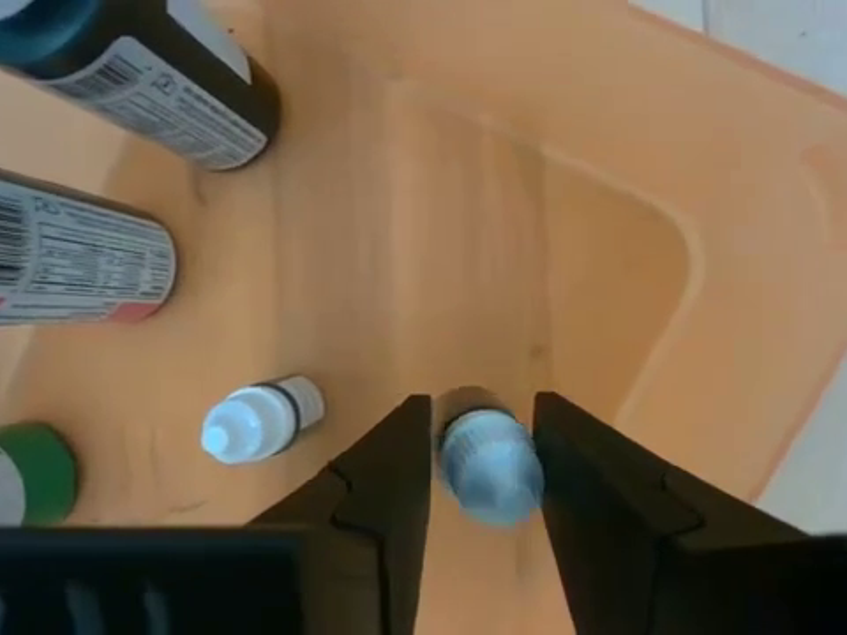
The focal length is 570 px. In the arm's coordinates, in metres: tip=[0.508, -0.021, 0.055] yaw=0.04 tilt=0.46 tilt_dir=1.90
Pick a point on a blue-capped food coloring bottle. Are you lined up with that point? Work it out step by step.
Blue-capped food coloring bottle: at (487, 466)
Spot straight below the gripper: (487, 423)
Error right in the image ≈ 0.001 m
Error up in the image ≈ -0.005 m
Image right, in the arm's axes = (cos(yaw), sin(yaw)) = (cos(0.04), sin(0.04)) = (0.999, 0.040)
Image up, in the arm's axes = (-sin(yaw), cos(yaw)) = (-0.040, 0.999)
Move = error right × image right + error up × image up = 0.001 × (0.999, 0.040) + (-0.005) × (-0.040, 0.999) = (0.001, -0.005) m
Goal = tip + move = (0.508, -0.021) + (0.001, -0.005) = (0.509, -0.026) m
Length of the move = √(0.001² + (-0.005)²) = 0.005 m
Lined up (within 0.02 m)? 0.005 < 0.02, so yes
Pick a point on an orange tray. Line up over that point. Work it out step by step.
Orange tray: at (749, 265)
Spot straight below the gripper: (487, 423)
Error right in the image ≈ 0.068 m
Error up in the image ≈ 0.039 m
Image right, in the arm's axes = (cos(yaw), sin(yaw)) = (cos(0.04), sin(0.04)) = (0.999, 0.040)
Image up, in the arm's axes = (-sin(yaw), cos(yaw)) = (-0.040, 0.999)
Move = error right × image right + error up × image up = 0.068 × (0.999, 0.040) + 0.039 × (-0.040, 0.999) = (0.066, 0.042) m
Goal = tip + move = (0.508, -0.021) + (0.066, 0.042) = (0.574, 0.021) m
Length of the move = √(0.066² + 0.042²) = 0.078 m
Lined up to begin with (within 0.02 m)? 0.078 ≥ 0.02, so no
